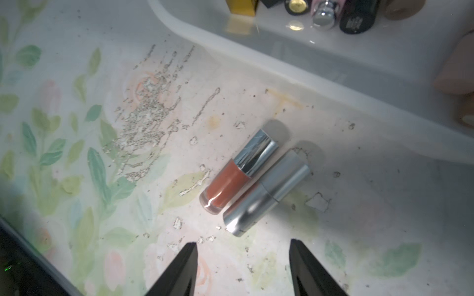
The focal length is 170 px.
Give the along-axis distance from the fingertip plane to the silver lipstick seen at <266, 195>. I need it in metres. 0.034 m
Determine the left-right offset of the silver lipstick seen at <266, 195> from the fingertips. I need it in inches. Right by 0.8 in
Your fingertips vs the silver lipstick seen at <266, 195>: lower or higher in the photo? Lower
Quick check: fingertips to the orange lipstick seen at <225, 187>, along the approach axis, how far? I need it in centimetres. 4.1 cm
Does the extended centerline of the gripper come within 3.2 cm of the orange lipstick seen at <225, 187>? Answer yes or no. Yes
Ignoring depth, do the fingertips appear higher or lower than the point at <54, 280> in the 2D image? Higher
